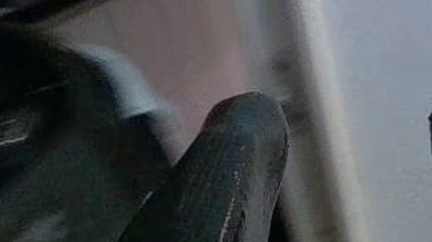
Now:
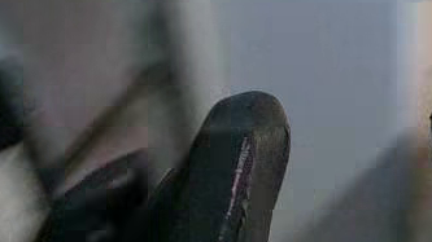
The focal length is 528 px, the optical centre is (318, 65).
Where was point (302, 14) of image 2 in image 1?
[427, 45]
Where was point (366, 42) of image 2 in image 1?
out of view
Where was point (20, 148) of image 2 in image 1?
hidden
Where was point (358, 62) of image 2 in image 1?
out of view
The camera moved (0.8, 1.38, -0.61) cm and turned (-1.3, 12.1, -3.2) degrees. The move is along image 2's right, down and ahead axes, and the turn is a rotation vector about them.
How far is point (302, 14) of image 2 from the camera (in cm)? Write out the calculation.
Same point in image 1: (427, 45)
Lens distortion: small
Corrected for the turn = (427, 45) rotated by (1.3, -12.1, 3.2) degrees = (315, 36)
Parallax in y = 36 − 14 = 22 px
Pixels from centre = 36 − 65 = -29 px
Depth = (focal length × move down − pixels from centre × move ahead) ÷ parallax = (528 × 1.38 − (-29) × (-0.61)) ÷ 22 = (728.64 − 17.69) ÷ 22 = 710.95 ÷ 22 = 32.3 cm
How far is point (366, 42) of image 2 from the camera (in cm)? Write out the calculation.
Same point in image 1: out of view, so can't triangulate
Depth ≈ 32.5 cm
